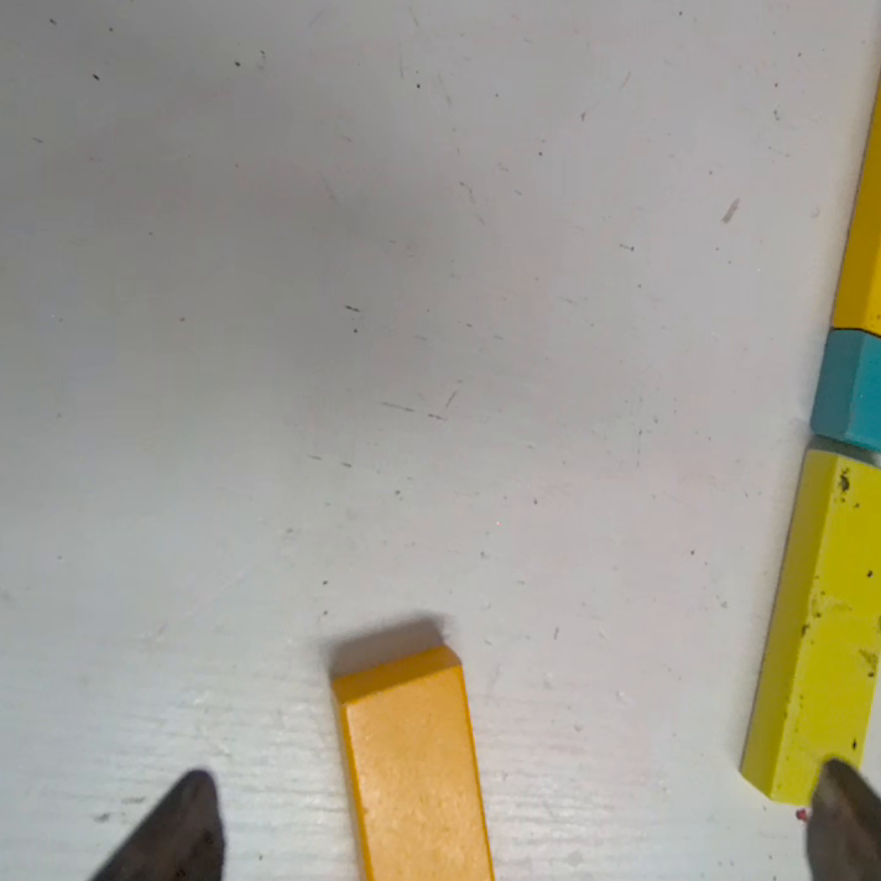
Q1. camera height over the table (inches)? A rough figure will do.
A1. ~8 inches.

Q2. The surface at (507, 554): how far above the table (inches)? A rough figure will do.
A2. ~0 inches.

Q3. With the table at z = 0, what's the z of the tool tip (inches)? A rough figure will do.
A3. ~4 inches.

